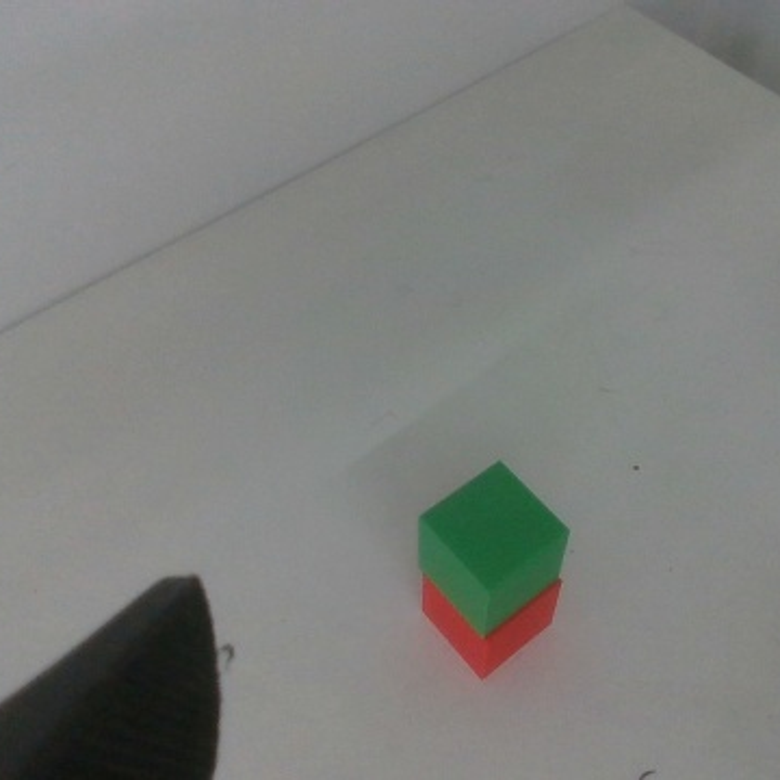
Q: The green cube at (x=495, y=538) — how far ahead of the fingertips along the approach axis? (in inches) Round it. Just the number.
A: 11
